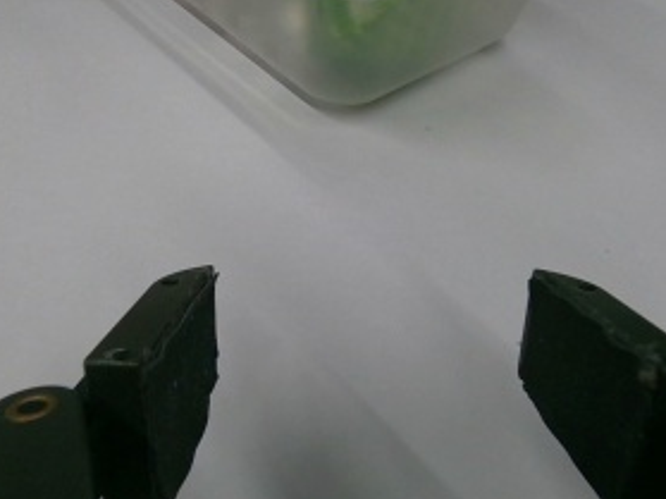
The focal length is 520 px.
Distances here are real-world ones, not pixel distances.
Straight-line distance, the spot at column 275, row 51 to the spot at column 636, row 177: 153 millimetres.
From where the picture was taken, the spot at column 481, row 280 is about 167 millimetres away.
The range from the camera to the spot at column 636, row 177 is 212 millimetres.
The picture puts the spot at column 378, row 46 at a depth of 188 millimetres.
The distance from the camera to the spot at column 287, row 261 is 161 millimetres.
In camera coordinates, the spot at column 418, row 383 has a depth of 141 millimetres.
The range from the camera to the spot at column 275, row 51 is 206 millimetres.
The picture puts the spot at column 84, row 282 at a depth of 147 millimetres.
